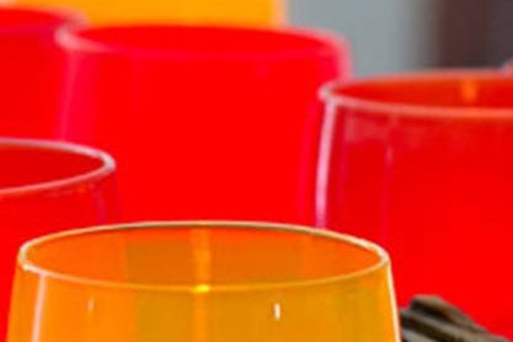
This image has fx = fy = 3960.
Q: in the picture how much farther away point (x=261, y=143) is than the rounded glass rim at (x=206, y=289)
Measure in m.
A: 0.299
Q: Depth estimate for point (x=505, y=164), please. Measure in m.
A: 0.943
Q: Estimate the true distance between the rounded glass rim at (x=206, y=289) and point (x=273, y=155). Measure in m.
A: 0.304
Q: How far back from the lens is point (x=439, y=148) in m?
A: 0.946
